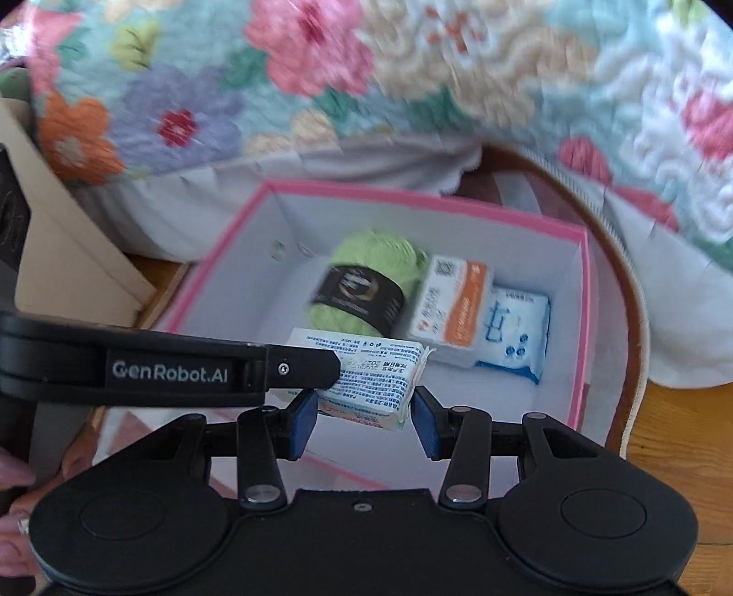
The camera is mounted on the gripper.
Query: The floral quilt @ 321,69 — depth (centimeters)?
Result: around 23.5 centimetres
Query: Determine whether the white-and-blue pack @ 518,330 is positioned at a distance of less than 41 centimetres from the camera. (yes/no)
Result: yes
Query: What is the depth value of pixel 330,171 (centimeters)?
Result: around 32.4 centimetres
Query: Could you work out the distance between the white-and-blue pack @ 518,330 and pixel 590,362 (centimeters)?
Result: around 8.0 centimetres
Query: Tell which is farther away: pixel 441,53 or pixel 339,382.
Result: pixel 441,53
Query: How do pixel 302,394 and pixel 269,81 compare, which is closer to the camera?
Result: pixel 302,394
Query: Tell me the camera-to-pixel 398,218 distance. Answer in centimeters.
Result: around 27.0 centimetres
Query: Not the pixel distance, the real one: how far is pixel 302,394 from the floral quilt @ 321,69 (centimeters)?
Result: around 26.7 centimetres
